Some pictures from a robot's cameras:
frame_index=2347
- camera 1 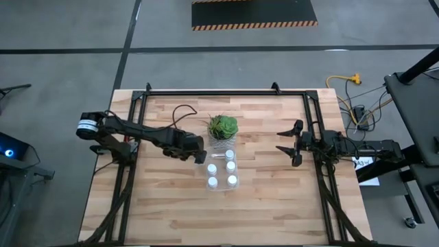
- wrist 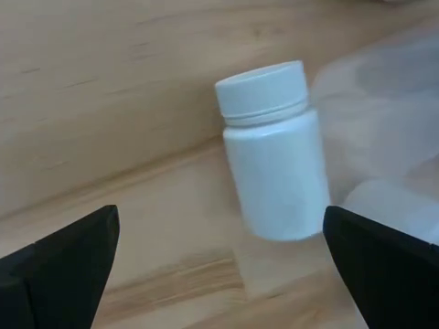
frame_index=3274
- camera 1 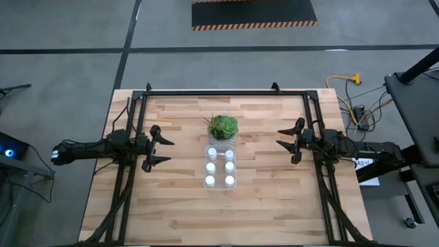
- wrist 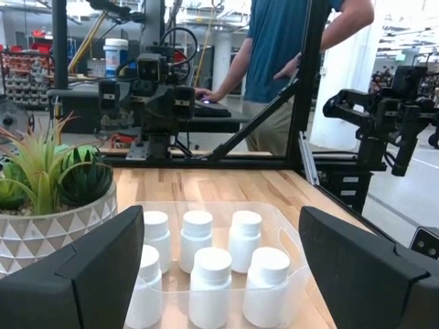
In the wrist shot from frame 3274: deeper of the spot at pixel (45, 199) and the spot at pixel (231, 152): the spot at pixel (231, 152)
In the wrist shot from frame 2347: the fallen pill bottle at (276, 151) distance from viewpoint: 12.7 cm
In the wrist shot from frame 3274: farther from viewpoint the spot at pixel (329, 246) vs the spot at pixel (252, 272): the spot at pixel (252, 272)
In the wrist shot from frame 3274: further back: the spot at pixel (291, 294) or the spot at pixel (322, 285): the spot at pixel (291, 294)
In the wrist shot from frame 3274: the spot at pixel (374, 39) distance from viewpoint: 352.2 cm
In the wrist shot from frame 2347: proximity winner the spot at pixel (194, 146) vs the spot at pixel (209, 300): the spot at pixel (194, 146)
